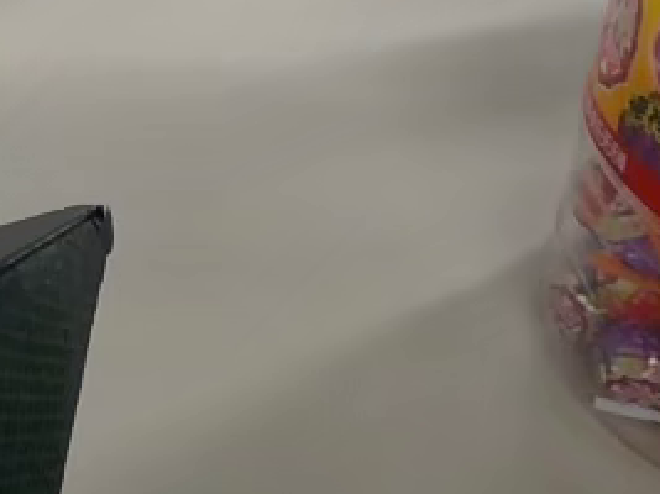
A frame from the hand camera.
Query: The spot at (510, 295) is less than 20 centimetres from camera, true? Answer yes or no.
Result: no
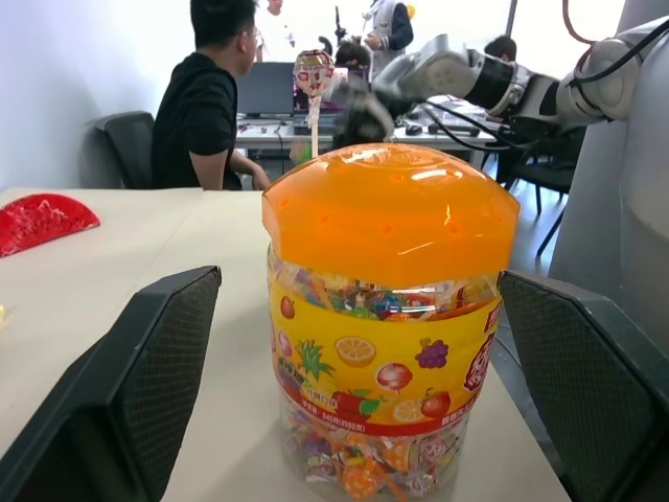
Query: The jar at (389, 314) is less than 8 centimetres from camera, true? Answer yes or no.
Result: no
